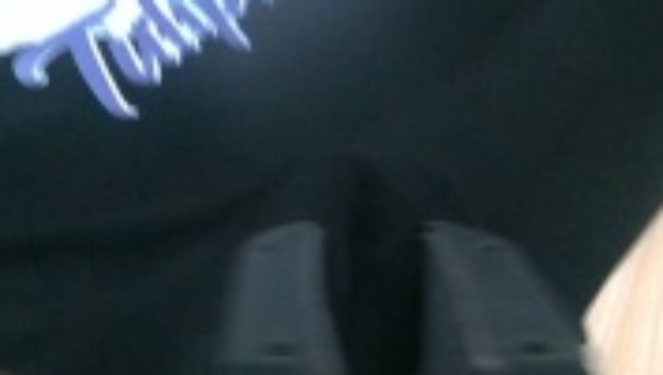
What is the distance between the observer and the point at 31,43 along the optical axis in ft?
0.751

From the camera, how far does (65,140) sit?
20.6 cm

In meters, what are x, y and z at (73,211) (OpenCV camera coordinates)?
(-0.061, 0.006, 0.189)

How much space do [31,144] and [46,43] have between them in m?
0.042

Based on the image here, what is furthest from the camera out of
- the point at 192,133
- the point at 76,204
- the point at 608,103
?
the point at 608,103

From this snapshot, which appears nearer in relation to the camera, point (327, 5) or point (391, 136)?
point (391, 136)

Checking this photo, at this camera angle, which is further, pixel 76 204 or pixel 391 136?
pixel 391 136

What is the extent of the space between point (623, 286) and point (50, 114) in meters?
0.159

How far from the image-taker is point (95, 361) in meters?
0.161

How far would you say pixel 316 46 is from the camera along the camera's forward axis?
0.258 meters

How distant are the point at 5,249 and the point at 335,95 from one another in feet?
0.353

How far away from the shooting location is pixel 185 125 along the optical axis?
221 millimetres

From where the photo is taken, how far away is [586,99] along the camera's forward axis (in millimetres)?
269

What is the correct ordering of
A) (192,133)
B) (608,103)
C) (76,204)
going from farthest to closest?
(608,103) > (192,133) > (76,204)

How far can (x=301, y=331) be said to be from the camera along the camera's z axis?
8.5cm

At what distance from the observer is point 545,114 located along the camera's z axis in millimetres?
259

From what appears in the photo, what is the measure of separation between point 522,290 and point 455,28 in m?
0.202

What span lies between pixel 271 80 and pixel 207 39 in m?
0.025

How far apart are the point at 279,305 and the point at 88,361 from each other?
0.279 ft

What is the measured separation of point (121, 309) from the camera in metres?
0.171

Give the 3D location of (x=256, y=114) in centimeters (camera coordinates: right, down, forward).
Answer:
(-2.2, -2.0, 23.1)

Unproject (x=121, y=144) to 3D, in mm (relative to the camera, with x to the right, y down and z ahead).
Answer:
(-55, -11, 210)
